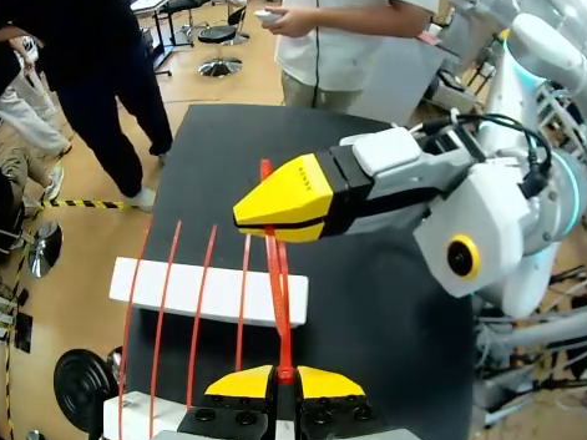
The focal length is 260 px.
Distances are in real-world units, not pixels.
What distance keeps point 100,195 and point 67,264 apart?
0.480 m

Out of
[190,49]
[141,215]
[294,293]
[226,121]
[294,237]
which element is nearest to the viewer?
[294,237]

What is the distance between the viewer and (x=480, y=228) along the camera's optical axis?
12.1 cm

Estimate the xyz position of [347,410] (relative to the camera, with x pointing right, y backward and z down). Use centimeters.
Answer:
(1.6, -6.0, 5.4)

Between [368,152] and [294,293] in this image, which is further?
[294,293]

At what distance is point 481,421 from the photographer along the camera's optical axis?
2.381 feet

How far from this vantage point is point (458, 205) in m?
0.136

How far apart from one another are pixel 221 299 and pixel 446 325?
1.428 feet

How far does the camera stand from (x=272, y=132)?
0.601 m

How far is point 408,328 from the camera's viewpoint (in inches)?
16.89

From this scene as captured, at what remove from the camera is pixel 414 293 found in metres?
0.462

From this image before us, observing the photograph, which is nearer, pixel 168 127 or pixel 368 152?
pixel 368 152

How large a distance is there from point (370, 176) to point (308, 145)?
19.53 inches

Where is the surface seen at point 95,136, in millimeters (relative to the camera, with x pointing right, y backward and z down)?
(-804, -825, -377)

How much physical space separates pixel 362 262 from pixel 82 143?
7.099 ft

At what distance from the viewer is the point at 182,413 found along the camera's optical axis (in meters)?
0.284

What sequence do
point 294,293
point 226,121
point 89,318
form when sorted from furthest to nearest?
point 89,318 > point 226,121 > point 294,293

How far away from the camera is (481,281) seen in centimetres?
12.5

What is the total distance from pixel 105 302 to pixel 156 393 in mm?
1059

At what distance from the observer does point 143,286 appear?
12.15 inches

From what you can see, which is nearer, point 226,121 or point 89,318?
point 226,121

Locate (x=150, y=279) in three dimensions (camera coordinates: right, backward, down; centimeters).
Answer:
(-19.4, -31.4, 7.6)

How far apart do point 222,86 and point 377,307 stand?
6.667 feet
